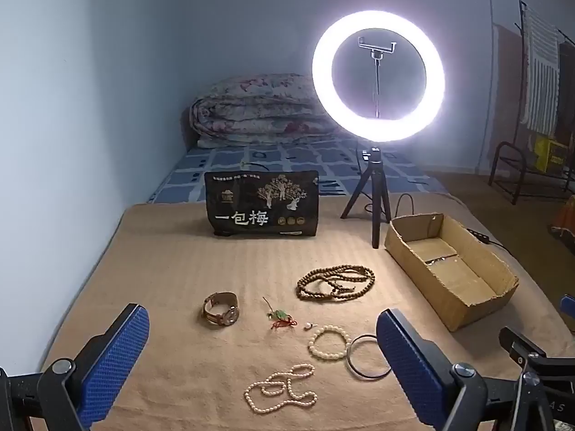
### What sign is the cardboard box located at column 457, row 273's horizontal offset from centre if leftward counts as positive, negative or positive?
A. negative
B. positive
A

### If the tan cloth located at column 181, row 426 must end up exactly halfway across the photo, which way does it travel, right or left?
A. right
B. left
A

